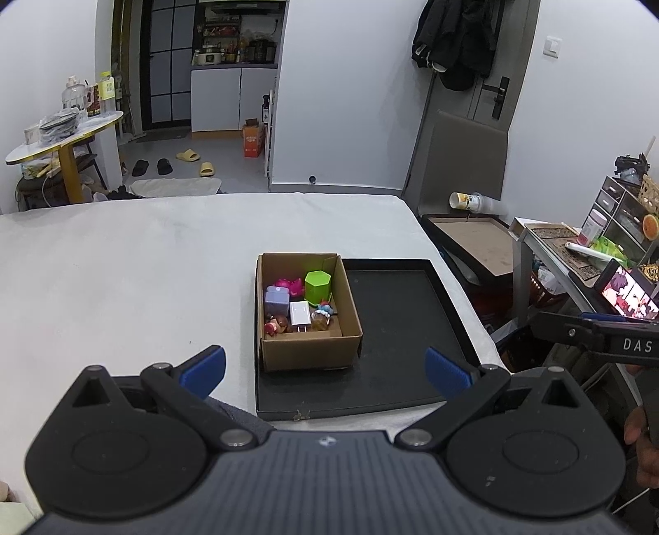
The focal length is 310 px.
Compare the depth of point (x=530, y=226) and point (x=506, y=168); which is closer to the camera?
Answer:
Point (x=530, y=226)
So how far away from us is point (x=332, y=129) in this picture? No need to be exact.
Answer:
~1.6 m
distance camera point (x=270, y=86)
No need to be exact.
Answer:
~2.3 m
